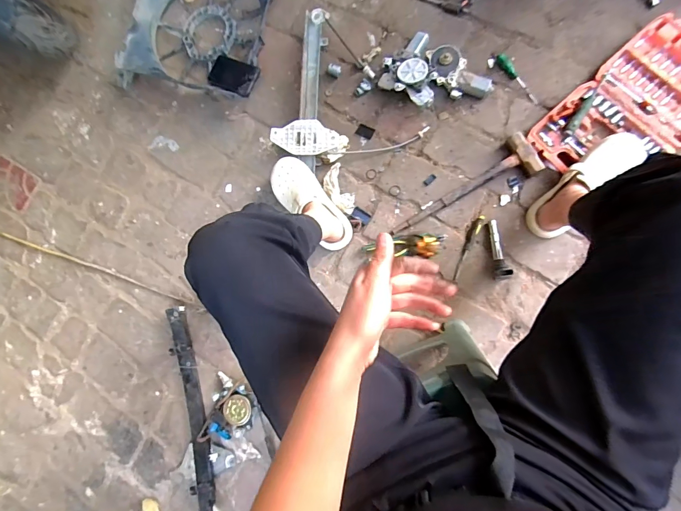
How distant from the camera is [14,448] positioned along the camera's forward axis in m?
1.006

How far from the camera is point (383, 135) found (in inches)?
37.34

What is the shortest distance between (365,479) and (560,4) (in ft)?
3.613

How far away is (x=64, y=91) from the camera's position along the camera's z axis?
1068 mm

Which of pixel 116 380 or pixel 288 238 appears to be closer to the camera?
pixel 288 238

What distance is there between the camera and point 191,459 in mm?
926

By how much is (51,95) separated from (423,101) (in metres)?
1.056

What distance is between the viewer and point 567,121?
34.56 inches

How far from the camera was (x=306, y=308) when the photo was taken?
0.490m

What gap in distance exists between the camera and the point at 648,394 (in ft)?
1.265

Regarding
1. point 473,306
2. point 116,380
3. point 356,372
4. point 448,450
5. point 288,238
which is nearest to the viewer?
point 356,372

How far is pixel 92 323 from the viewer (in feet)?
3.338

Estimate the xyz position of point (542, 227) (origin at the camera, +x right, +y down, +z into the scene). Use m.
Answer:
(0.438, -0.061, 0.831)

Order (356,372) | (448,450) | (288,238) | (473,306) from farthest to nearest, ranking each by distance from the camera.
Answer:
(473,306) > (288,238) > (448,450) > (356,372)

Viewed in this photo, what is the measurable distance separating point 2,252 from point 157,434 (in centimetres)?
69.1

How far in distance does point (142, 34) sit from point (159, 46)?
0.045m

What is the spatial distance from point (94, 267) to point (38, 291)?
198 mm

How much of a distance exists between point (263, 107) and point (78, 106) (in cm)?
55.5

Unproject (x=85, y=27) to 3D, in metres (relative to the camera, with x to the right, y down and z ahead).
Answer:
(-0.737, -0.659, 1.071)

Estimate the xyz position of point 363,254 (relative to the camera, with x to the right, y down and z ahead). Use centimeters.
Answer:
(5.5, -0.1, 92.0)

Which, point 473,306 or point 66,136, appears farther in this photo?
point 66,136

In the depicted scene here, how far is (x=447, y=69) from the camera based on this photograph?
0.917 meters

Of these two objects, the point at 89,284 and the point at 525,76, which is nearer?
the point at 525,76
